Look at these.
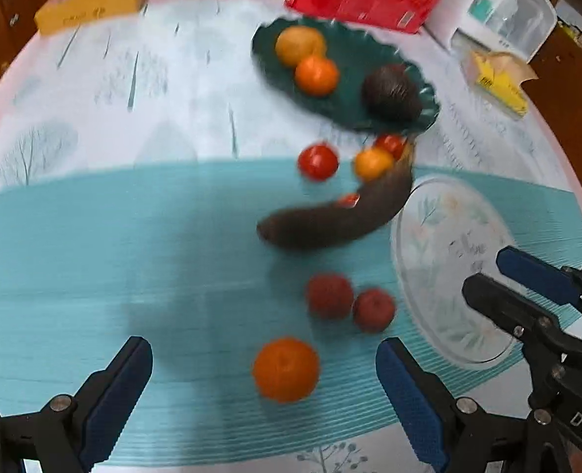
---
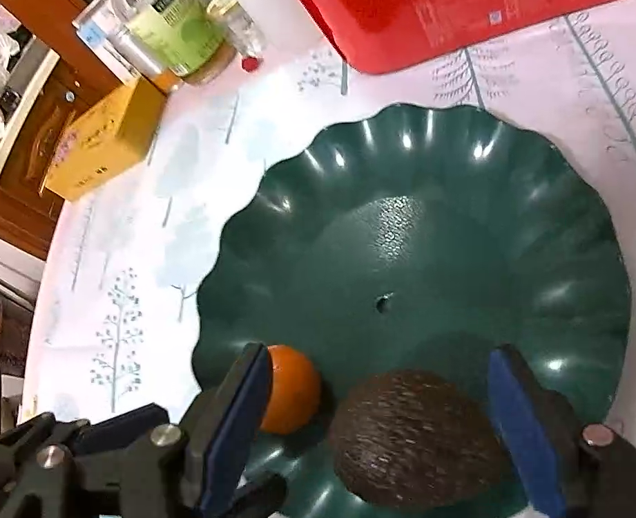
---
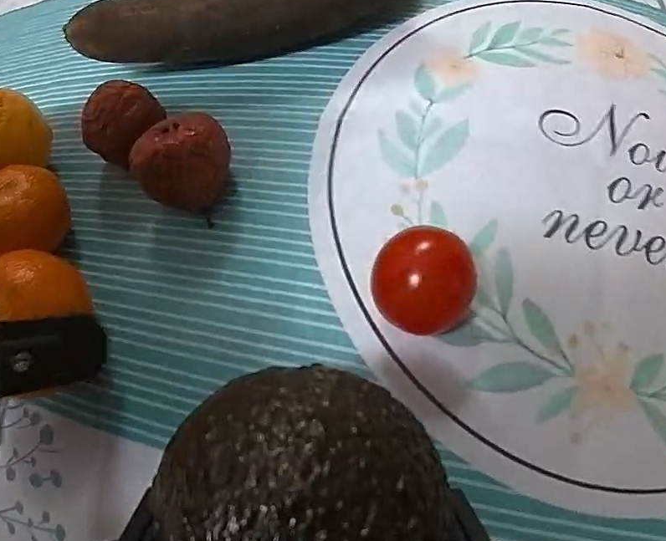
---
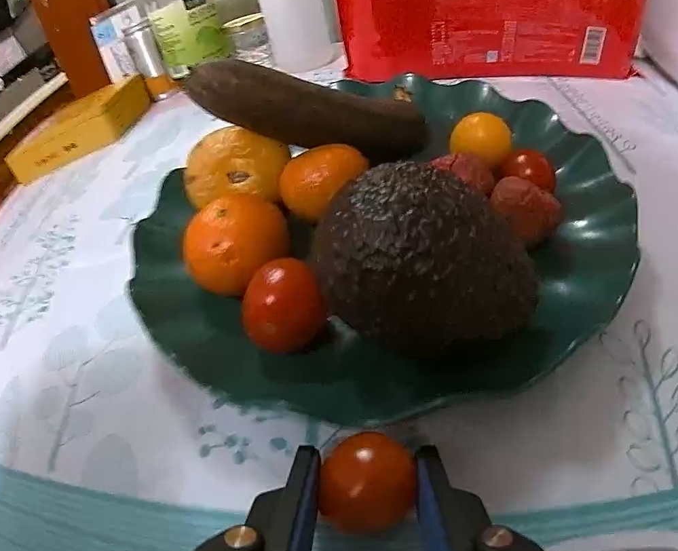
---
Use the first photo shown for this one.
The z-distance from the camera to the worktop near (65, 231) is 0.186 m.
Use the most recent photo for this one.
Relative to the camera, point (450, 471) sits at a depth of 0.115 m.
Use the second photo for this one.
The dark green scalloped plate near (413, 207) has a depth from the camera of 0.233 m.
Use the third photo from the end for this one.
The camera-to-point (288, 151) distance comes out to 0.313 m.
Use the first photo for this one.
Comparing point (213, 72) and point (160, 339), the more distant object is point (213, 72).
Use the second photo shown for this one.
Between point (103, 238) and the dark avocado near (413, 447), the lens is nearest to the dark avocado near (413, 447).
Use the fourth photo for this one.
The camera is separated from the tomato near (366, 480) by 0.099 m.
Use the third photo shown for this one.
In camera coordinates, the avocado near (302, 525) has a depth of 0.072 m.
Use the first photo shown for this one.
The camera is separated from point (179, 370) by 0.170 m.
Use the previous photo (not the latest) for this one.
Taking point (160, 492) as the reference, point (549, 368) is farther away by 0.045 m.
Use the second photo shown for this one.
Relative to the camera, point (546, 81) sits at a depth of 0.224 m.
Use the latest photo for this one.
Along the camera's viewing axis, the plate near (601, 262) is 0.136 m out.
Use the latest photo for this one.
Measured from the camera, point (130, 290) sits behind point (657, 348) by 0.034 m.
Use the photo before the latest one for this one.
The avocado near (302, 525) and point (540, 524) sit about 0.076 m from each other.
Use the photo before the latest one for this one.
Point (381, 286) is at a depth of 0.127 m.
